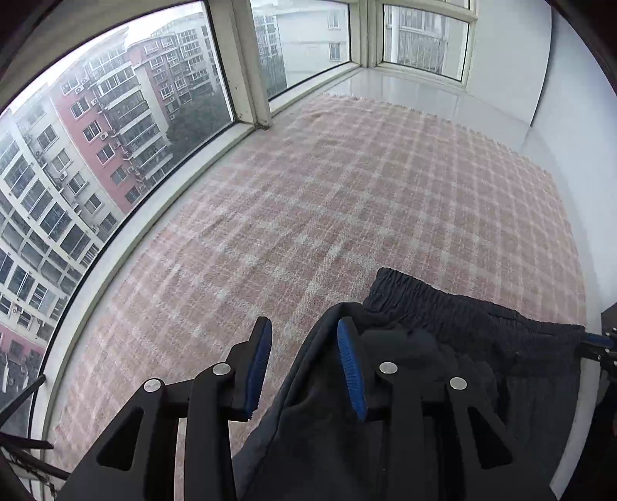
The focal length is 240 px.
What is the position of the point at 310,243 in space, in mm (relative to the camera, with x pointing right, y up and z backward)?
(7, 21, -281)

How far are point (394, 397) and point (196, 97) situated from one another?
515mm

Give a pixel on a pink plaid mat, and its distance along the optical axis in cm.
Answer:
(347, 200), 31.3 cm

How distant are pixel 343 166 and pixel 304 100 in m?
0.33

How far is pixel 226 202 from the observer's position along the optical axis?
0.33 m

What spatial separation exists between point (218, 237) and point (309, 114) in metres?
0.37

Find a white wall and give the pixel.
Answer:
[559, 96]

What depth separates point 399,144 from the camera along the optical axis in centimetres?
38.5

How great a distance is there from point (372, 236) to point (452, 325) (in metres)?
0.14

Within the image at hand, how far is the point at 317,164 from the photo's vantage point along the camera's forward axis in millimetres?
360

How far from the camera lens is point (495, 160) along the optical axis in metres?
0.36

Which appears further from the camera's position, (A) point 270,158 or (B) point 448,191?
(A) point 270,158

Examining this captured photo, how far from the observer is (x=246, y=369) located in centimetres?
7.6

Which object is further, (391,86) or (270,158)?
(391,86)

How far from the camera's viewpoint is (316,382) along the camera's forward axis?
7.06 inches

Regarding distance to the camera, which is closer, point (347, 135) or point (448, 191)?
point (448, 191)

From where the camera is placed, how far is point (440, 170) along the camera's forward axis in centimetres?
34.0

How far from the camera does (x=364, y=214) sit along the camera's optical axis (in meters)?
0.30

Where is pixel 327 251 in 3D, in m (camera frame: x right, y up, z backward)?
(0.026, 0.011, -0.273)
